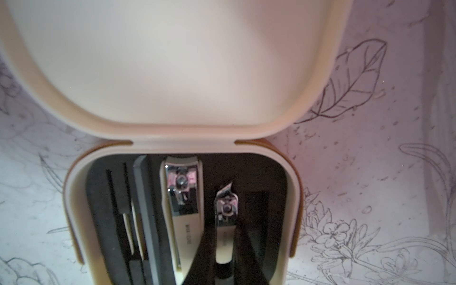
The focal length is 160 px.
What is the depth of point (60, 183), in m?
0.088
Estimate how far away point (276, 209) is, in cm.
8.5
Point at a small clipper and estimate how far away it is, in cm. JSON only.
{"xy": [184, 204], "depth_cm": 7.4}
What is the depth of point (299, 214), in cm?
8.0
